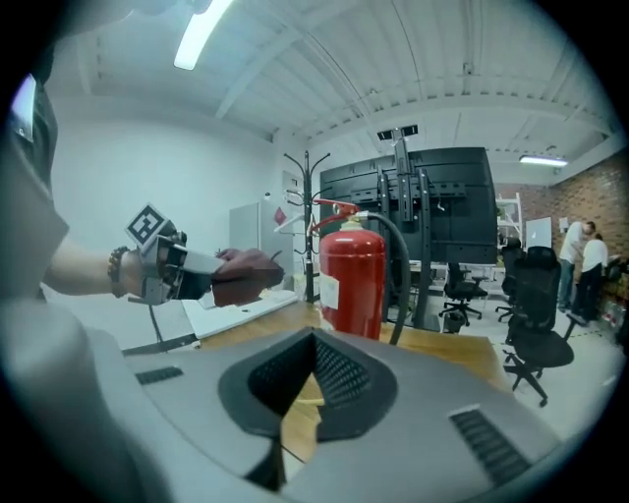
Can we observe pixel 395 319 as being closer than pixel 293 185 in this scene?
Yes

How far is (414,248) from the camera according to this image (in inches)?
29.39

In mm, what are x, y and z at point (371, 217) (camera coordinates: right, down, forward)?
(103, -58, 253)

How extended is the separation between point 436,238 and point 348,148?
2.659m

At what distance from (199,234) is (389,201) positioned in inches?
69.88

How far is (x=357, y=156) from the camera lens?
2784 mm

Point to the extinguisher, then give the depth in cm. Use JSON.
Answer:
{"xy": [351, 280], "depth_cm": 23.2}

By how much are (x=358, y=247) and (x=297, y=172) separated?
2.417 meters

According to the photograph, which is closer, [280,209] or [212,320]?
[212,320]

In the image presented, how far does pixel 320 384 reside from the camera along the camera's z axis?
0.293ft

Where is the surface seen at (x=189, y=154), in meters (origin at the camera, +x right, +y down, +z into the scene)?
(-1.370, -1.048, 1.178)

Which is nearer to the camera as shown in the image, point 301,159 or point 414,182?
point 414,182

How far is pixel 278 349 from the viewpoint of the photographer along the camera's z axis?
7.8 cm

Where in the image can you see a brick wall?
(612,218)

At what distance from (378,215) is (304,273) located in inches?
61.08

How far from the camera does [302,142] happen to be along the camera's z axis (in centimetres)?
229.7

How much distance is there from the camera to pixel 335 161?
300.7cm

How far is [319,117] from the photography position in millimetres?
1770

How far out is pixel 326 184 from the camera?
1128 millimetres
